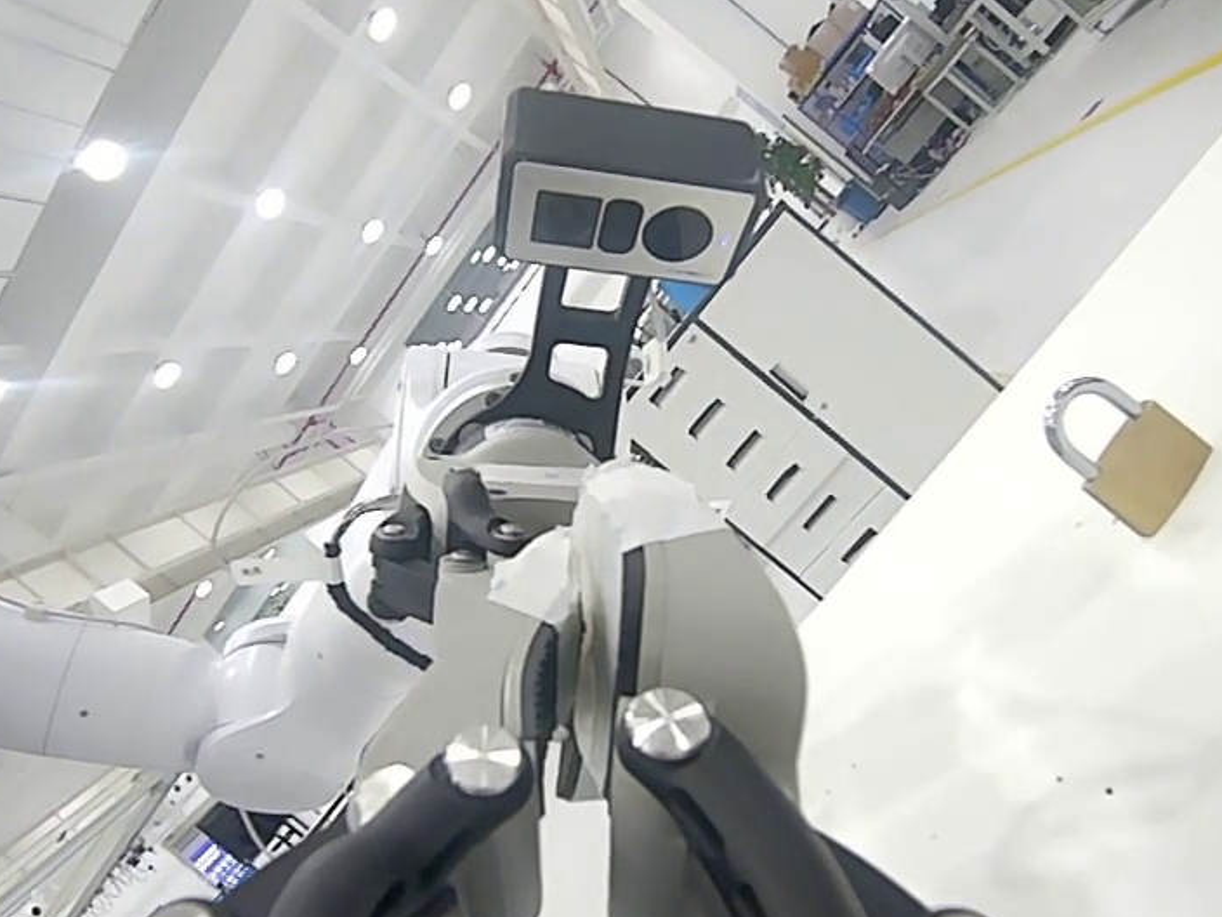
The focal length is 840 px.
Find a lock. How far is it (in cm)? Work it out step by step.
Pixel: (1130, 459)
Edge pixels: (1083, 488), (1155, 401)
Span in pixels = √((1155 - 1083)² + (488 - 401)²) = 113 px
Actual span ≈ 4.4 cm
Depth = focal length · actual span / span in pixels = 840 · 4.4 / 113 = 32.7 cm
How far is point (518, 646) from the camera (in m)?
0.100
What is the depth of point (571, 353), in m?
0.278
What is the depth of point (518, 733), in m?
0.090
